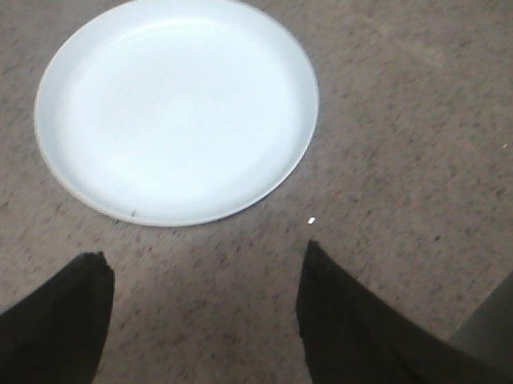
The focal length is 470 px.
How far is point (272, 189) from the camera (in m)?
0.276
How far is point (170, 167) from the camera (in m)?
0.303
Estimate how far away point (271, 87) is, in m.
0.322
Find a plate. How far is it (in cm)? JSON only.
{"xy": [176, 106], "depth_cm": 32.3}
